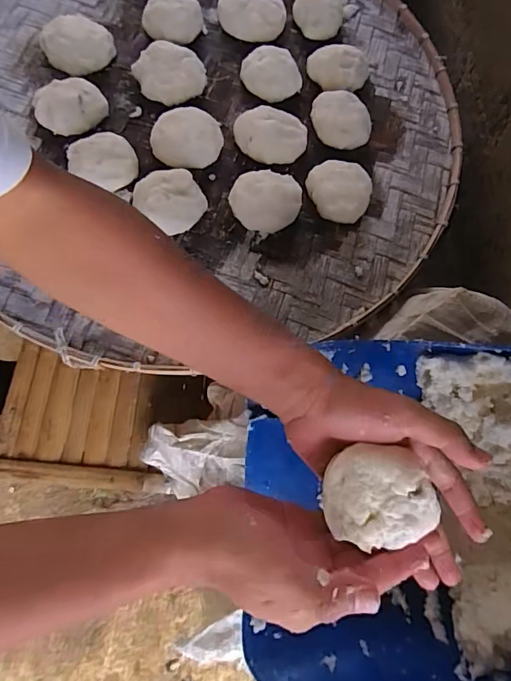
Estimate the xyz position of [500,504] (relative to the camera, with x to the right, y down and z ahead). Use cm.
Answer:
(25.4, 15.9, 47.6)

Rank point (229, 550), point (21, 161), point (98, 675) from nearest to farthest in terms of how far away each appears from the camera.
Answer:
point (21, 161), point (229, 550), point (98, 675)

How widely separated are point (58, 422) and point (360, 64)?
69.0cm

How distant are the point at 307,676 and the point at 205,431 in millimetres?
245

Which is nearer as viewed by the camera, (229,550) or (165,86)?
(229,550)

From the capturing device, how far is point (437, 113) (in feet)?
1.972

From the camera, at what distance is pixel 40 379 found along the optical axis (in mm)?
750

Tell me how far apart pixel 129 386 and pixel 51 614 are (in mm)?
455

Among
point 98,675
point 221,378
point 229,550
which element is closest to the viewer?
point 229,550

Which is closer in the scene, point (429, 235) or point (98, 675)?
point (429, 235)

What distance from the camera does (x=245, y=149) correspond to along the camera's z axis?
1.793ft

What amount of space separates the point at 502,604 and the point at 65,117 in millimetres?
678

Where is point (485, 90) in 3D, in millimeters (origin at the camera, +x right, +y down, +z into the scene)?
(348, -381, 594)

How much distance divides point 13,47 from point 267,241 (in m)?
0.432

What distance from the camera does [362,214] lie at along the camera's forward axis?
22.14 inches

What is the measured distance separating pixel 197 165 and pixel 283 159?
0.365ft

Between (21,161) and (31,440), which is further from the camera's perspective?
(31,440)

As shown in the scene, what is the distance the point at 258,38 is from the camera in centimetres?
59.8

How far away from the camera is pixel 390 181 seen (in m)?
0.582

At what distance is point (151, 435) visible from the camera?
2.242ft

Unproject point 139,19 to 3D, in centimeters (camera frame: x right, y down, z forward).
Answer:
(-16.4, -46.6, 59.7)

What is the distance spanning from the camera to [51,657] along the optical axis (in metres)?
1.071

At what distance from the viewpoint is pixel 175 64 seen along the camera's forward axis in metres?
0.535
